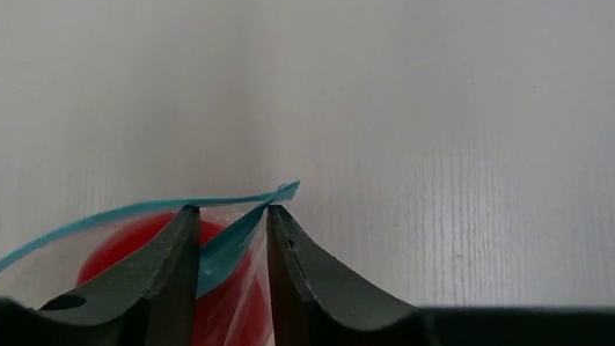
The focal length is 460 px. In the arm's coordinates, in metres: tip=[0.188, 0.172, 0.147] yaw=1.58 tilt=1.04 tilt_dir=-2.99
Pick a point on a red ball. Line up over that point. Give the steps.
Red ball: pixel (233, 328)
Going straight down, the gripper lands at: (288, 217)
Offset right in the image ≈ -0.003 m
Offset up in the image ≈ -0.039 m
Image right, in the arm's axes = (cos(yaw), sin(yaw)) = (cos(1.58), sin(1.58)) = (-0.009, 1.000)
Image up, in the arm's axes = (-sin(yaw), cos(yaw)) = (-1.000, -0.009)
Move = offset right · image right + offset up · image up = -0.003 · (-0.009, 1.000) + (-0.039) · (-1.000, -0.009) = (0.039, -0.003) m
New position = tip + move = (0.188, 0.172) + (0.039, -0.003) = (0.227, 0.169) m
Length of the move = √(0.039² + (-0.003)²) = 0.039 m
Lined up already (within 0.02 m)? 0.039 ≥ 0.02, so no
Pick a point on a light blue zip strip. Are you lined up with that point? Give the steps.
Light blue zip strip: pixel (225, 250)
Going straight down, the gripper lands at: (288, 217)
Offset right in the image ≈ -0.006 m
Offset up in the image ≈ -0.012 m
Image right, in the arm's axes = (cos(yaw), sin(yaw)) = (cos(1.58), sin(1.58)) = (-0.009, 1.000)
Image up, in the arm's axes = (-sin(yaw), cos(yaw)) = (-1.000, -0.009)
Move = offset right · image right + offset up · image up = -0.006 · (-0.009, 1.000) + (-0.012) · (-1.000, -0.009) = (0.012, -0.006) m
New position = tip + move = (0.188, 0.172) + (0.012, -0.006) = (0.200, 0.166) m
Length of the move = √(0.012² + (-0.006)²) = 0.013 m
Lined up (within 0.02 m)? 0.013 < 0.02, so yes
